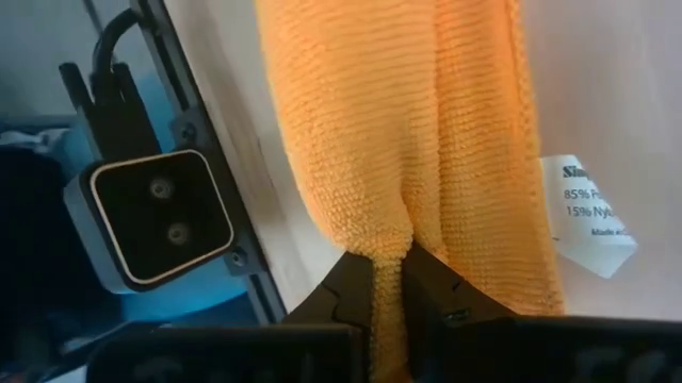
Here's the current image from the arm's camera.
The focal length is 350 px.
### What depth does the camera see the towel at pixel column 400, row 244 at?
3 inches

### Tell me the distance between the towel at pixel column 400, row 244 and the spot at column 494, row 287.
1 inch

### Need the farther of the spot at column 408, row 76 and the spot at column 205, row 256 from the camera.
The spot at column 205, row 256

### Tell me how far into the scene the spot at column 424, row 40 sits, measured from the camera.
3 inches

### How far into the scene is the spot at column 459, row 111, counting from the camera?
3 inches

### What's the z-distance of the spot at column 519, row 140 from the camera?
3 inches

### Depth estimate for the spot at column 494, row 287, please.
4 inches

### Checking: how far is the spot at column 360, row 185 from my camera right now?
3 inches

